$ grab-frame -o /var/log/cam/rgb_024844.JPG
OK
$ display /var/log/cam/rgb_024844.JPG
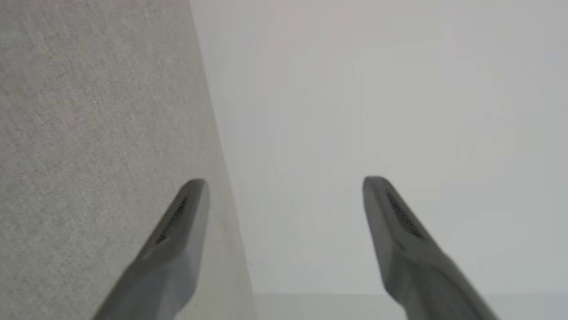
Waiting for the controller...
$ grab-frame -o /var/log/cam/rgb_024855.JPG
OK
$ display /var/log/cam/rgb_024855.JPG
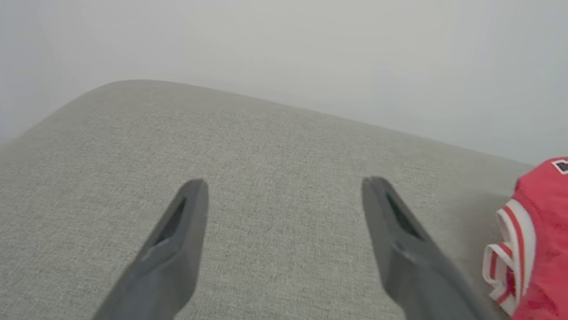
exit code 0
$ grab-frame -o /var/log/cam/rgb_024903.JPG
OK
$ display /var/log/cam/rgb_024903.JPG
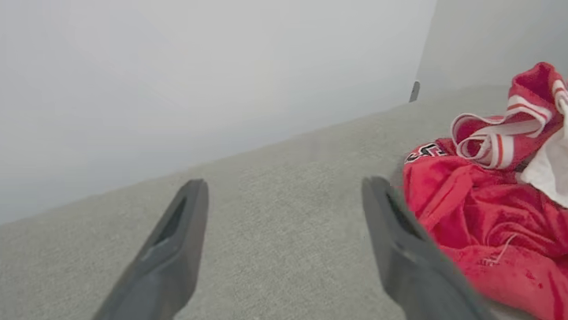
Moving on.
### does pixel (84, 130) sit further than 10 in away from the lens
Yep.

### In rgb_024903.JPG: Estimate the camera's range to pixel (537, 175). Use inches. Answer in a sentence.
The camera sees pixel (537, 175) at a depth of 12.7 in.

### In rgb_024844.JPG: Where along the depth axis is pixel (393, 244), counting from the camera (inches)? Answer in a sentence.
The image puts pixel (393, 244) at a depth of 3.2 in.

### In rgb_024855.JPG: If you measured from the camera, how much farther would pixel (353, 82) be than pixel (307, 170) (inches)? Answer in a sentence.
The front-to-back separation from pixel (307, 170) back to pixel (353, 82) is 10.3 in.

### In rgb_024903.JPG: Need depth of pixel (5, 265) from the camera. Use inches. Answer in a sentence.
Pixel (5, 265) is at a depth of 12.1 in.

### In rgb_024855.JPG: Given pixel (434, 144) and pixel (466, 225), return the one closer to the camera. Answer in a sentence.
Of pixel (466, 225) and pixel (434, 144), the one nearer the lens is pixel (466, 225).

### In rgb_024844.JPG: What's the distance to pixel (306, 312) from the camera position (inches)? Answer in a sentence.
The range from the camera to pixel (306, 312) is 35.8 in.

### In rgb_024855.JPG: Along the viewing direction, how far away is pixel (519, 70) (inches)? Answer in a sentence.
The camera sees pixel (519, 70) at a depth of 23.0 in.

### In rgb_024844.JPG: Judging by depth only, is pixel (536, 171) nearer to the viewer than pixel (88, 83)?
Nope.

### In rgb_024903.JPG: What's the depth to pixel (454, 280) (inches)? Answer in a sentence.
Pixel (454, 280) sits 2.8 in from the camera.

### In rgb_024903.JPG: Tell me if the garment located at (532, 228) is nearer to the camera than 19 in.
Yep.

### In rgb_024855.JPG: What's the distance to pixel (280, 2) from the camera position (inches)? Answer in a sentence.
Along the camera's viewing axis, pixel (280, 2) is 22.4 in out.

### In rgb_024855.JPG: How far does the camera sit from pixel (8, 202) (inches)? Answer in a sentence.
From the lens, pixel (8, 202) is about 11.3 in away.

